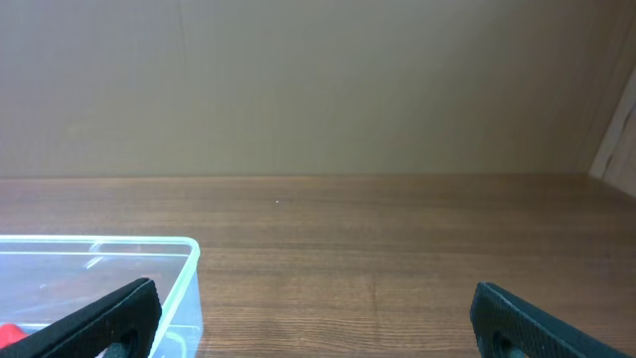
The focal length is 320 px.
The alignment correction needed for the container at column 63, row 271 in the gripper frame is 0.24m left and 0.13m down.
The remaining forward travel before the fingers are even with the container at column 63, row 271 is 0.16m.
